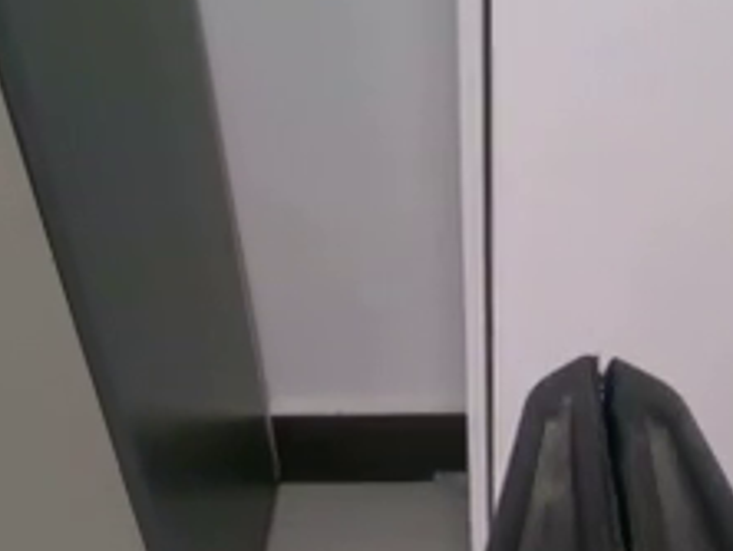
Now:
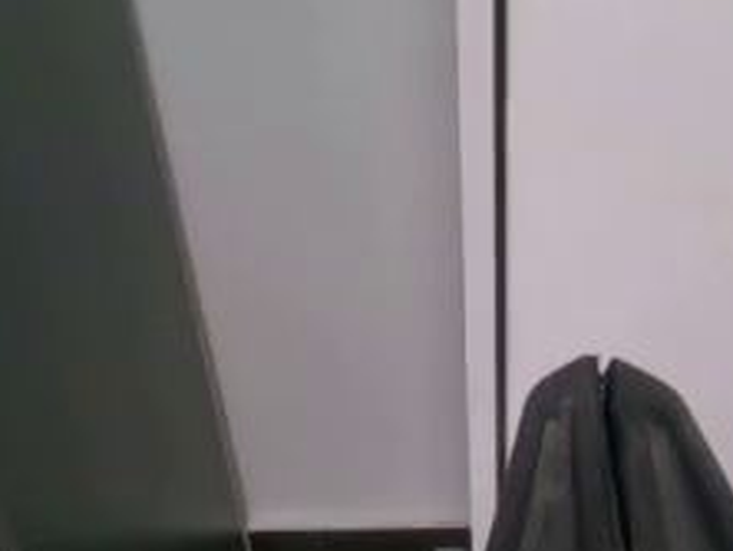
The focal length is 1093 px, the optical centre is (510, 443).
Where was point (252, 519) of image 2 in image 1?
[274, 405]
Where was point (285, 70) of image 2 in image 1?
out of view
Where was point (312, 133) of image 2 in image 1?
[331, 48]
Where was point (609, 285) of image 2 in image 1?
[567, 110]
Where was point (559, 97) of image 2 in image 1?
out of view
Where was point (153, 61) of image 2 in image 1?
out of view
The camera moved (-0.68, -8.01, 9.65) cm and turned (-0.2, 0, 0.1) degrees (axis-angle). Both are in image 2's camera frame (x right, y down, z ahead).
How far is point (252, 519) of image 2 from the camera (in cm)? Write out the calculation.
In image 1: (274, 405)
Lens distortion: small
With the camera's turn undone = (274, 405) rotated by (0.2, 0, -0.1) degrees = (274, 402)
Disparity in y = 402 - 519 = -117 px
Pixels from centre = 402 - 443 = -41 px
Depth = (focal length * move down - pixels from centre * move ahead) / disparity = (1093 * (-8.01) - (-41) * 9.65) / (-117) = (-8754.93 - (-395.65)) / (-117) = -8359.28 / (-117) = 71.4 cm
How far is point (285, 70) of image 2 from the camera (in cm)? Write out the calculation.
In image 1: out of view, so can't triangulate
Estimated depth ≈ 52.1 cm
